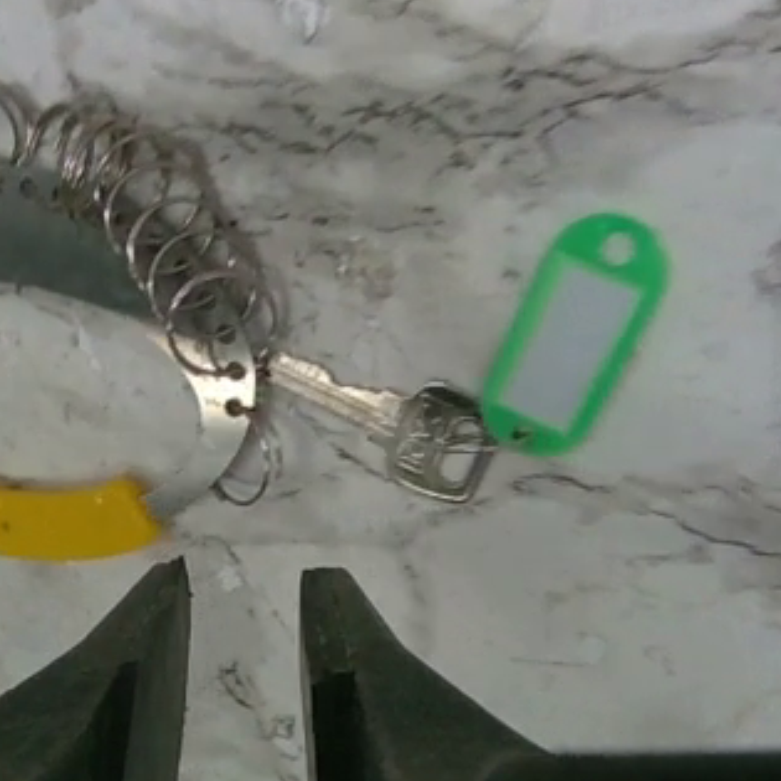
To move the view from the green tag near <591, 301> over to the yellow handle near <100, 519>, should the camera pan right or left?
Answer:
left
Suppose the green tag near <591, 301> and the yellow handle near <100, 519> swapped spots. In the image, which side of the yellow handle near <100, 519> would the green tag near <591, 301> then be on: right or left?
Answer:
left
